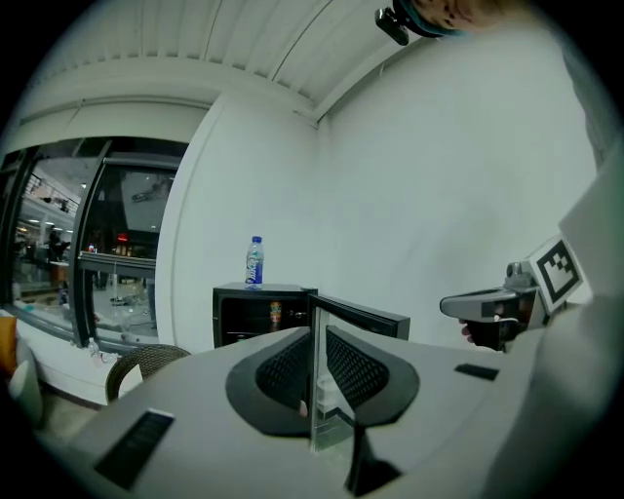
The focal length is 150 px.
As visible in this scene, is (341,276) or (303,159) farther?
(303,159)

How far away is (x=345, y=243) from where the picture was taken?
94.6 centimetres

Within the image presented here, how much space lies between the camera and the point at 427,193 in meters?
0.560

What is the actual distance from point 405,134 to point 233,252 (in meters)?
1.236

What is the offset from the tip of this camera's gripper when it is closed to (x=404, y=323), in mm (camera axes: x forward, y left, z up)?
(85, -132, -60)

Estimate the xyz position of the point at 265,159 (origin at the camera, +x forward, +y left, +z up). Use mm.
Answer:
(987, 370, 697)

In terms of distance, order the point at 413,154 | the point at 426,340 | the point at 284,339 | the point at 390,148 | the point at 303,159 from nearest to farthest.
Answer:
the point at 284,339
the point at 426,340
the point at 413,154
the point at 390,148
the point at 303,159

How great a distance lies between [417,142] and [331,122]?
3.405ft

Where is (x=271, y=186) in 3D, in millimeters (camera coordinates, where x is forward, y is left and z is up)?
(991, 309, 462)

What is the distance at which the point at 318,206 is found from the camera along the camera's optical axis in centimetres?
115.6

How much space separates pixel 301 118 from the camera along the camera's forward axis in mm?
1243

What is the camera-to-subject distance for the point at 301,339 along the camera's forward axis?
0.280 ft

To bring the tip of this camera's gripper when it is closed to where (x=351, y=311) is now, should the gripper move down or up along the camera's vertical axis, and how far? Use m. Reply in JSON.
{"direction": "down", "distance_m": 0.073}

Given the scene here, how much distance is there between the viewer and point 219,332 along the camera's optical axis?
429 millimetres

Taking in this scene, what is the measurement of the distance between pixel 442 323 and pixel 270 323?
76.2 centimetres

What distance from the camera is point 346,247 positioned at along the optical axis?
934 mm

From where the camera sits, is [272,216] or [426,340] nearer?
[426,340]

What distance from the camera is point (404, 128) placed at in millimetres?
642

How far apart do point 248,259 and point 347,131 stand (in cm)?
127.0

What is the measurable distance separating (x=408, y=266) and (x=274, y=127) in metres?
1.482

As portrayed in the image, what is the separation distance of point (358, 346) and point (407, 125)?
3.618 feet

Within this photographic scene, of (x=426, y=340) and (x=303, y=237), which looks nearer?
(x=426, y=340)

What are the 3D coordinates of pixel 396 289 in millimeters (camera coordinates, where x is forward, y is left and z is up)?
(647, -397, -192)

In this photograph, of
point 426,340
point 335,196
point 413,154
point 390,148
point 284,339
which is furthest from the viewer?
point 335,196

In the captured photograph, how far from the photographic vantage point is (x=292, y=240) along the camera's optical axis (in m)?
1.026

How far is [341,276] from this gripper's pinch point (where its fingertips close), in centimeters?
85.5

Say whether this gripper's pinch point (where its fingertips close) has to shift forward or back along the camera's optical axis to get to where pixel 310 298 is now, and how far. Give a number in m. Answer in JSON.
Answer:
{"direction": "forward", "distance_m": 0.406}
